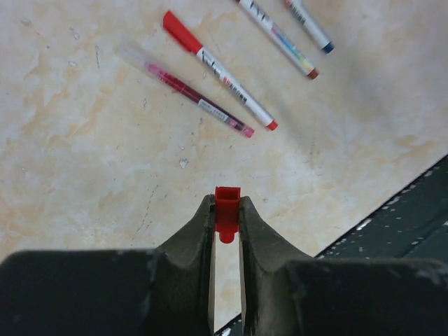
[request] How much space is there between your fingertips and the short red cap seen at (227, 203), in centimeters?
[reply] That's about 1.5 cm.
